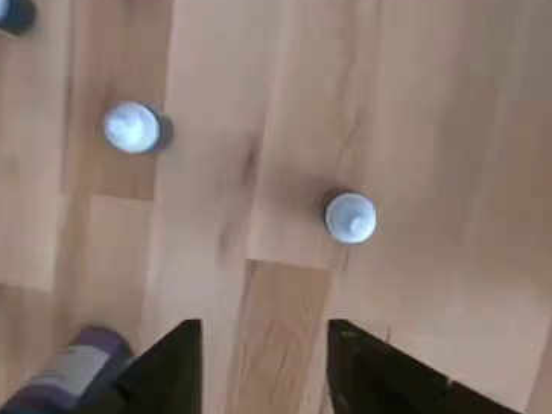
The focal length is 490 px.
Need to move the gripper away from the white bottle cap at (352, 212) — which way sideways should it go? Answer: left
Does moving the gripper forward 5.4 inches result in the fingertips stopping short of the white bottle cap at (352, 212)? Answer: no
